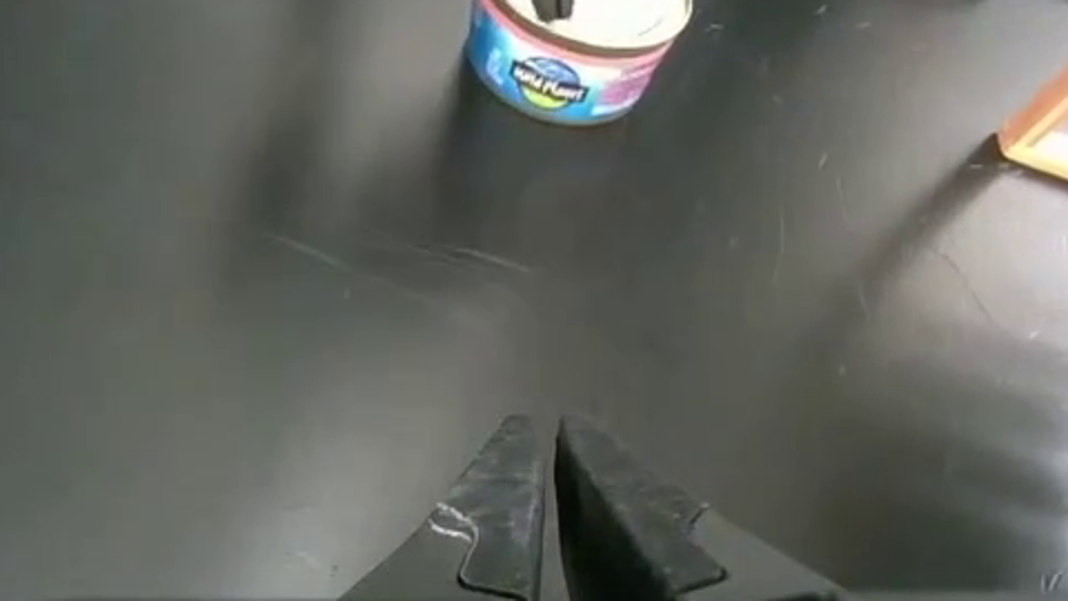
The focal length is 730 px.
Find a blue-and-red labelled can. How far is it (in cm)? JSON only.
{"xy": [568, 67], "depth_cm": 27.2}
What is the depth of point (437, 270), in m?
0.246
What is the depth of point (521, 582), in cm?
6.2
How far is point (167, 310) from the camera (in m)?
0.218
